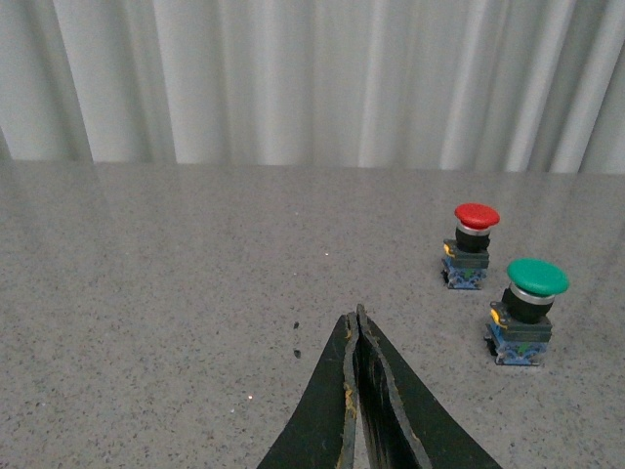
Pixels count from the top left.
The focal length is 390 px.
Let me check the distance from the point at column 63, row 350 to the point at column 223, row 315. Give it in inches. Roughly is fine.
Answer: 5 in
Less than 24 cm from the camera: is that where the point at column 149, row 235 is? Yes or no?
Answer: no
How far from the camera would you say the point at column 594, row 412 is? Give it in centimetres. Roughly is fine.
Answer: 26 cm
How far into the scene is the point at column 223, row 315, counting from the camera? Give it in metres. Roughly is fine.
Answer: 0.34 m
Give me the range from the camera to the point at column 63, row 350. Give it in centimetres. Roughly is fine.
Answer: 30 cm
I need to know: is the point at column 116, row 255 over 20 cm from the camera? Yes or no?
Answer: yes
